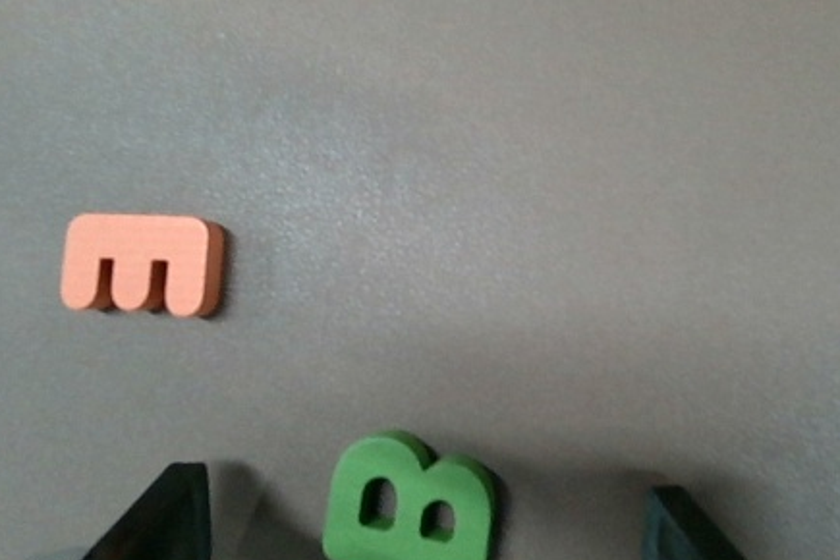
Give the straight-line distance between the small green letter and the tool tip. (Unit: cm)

2.5 cm

